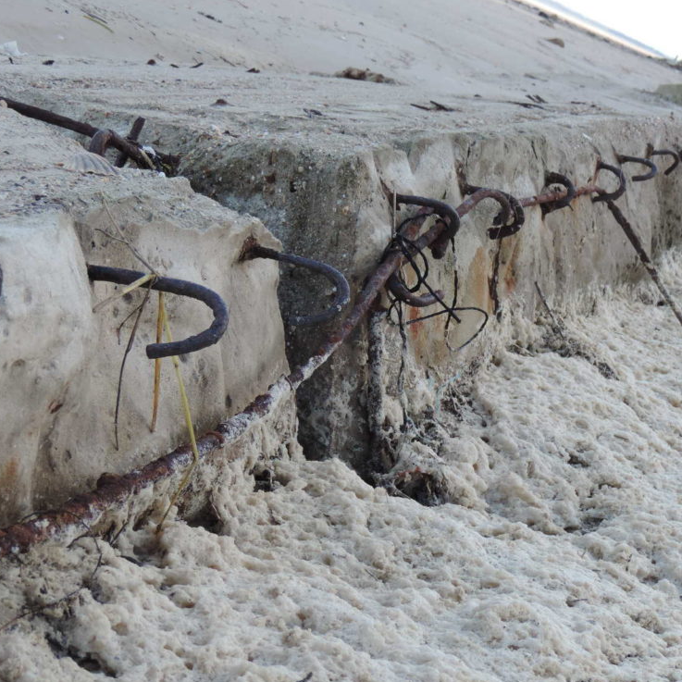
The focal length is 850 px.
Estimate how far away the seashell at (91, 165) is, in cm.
161.4
